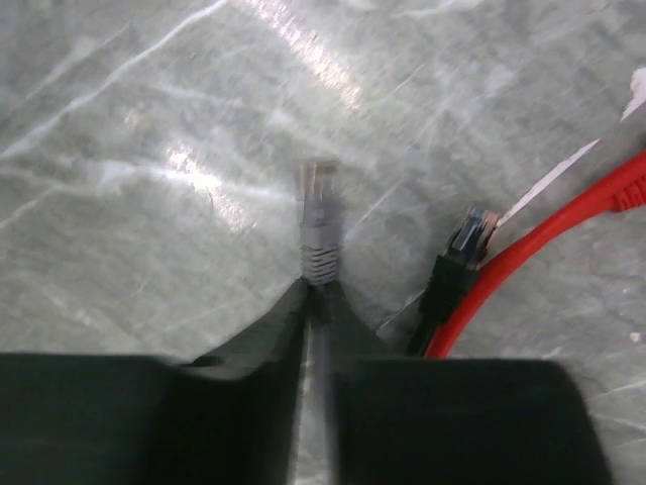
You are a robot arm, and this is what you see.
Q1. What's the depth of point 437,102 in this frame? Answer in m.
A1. It's about 0.133 m away.

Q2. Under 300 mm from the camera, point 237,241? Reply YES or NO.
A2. YES

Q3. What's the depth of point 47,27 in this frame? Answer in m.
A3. The depth is 0.137 m.

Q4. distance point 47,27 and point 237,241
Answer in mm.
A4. I'd say 98 mm.

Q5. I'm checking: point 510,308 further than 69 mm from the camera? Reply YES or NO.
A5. YES

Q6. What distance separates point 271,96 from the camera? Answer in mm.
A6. I'd estimate 137 mm.

